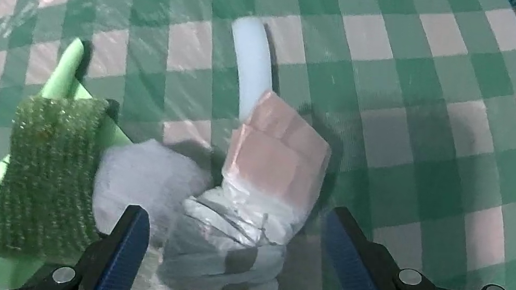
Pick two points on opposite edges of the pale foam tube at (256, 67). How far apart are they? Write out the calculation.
Real span ≈ 2.1 cm
Edge pixels: (237, 69), (272, 67)
Span in pixels = √((272 − 237)² + (69 − 67)²) = 35 px
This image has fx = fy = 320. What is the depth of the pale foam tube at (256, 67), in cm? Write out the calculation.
Depth = focal length × real span ÷ span in pixels = 320 × 2.1 ÷ 35 = 19.2 cm
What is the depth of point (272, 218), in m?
0.130
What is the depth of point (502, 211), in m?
0.142
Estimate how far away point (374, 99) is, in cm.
18.2
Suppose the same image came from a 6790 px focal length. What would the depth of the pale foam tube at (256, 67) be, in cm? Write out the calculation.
Depth = focal length × real span ÷ span in pixels = 6790 × 2.1 ÷ 35 = 407.4 cm
